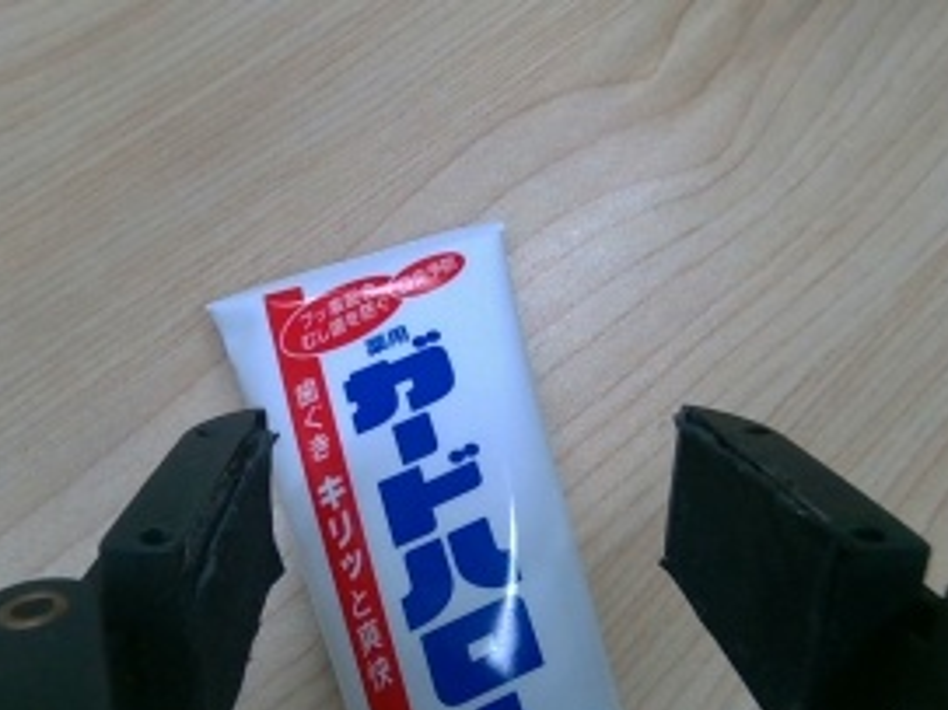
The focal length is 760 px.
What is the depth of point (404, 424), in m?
0.133
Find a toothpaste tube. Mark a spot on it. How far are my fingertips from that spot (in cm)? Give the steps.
Where the fingertips would meet: at (457, 470), depth ≈ 11.4 cm
Toothpaste tube: at (372, 341), depth ≈ 14.0 cm
Forward = object depth - fingertip depth = 14.0 - 11.4 = 2.6 cm
Right of the fingertips ≈ -1.3 cm
Down from the fingertips ≈ -2.2 cm
Distance = √(forward² + right² + down²) = √(2.6² + (-1.3)² + (-2.2)²) = 3.6 cm
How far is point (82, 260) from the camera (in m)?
0.162
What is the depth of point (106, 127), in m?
0.168
